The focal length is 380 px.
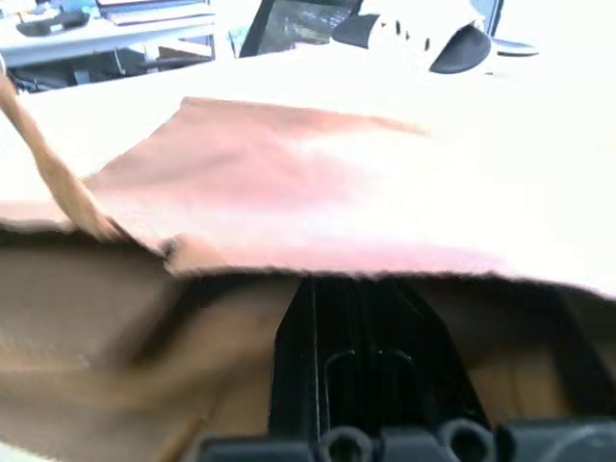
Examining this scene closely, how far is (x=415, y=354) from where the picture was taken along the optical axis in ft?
0.202

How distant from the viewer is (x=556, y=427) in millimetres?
53

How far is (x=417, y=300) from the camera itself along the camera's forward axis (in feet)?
0.233

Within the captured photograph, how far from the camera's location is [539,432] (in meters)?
0.053

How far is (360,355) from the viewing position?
6.4 centimetres

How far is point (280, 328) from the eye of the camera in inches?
2.55

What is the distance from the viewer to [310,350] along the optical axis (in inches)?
2.47
